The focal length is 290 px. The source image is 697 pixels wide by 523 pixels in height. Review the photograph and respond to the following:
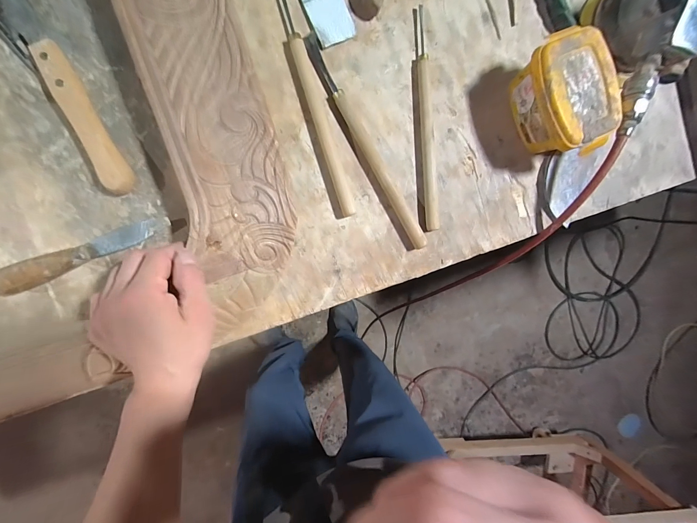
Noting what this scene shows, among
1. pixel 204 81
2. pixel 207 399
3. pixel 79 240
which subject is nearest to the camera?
pixel 204 81

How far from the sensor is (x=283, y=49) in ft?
1.023

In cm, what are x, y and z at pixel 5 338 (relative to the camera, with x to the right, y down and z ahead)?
(-34.9, 7.8, 30.0)

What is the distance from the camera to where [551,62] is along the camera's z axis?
0.281 metres

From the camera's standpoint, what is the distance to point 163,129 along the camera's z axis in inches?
10.40

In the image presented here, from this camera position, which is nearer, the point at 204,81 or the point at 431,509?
the point at 431,509

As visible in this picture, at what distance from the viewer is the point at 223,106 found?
27.8 cm

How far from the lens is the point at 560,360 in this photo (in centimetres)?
148.5

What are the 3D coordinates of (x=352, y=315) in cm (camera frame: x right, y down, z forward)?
(1.7, 21.9, 120.1)

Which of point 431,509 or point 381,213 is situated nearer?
point 431,509

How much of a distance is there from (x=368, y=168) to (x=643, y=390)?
2.128 metres

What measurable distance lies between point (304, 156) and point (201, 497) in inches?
60.43

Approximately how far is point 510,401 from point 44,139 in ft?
5.810

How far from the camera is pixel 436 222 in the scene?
1.100ft

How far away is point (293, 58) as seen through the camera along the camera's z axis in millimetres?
309

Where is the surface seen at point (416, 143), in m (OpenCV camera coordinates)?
(0.078, -0.136, 0.338)

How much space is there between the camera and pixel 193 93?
27.0cm

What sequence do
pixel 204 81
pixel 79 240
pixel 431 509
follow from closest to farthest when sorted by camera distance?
pixel 431 509
pixel 204 81
pixel 79 240

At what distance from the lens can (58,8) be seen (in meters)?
0.283

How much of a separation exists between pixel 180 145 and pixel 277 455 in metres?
0.528

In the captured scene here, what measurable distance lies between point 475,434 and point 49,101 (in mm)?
1743

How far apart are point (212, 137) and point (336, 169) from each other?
0.122 m

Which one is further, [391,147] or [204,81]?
[391,147]
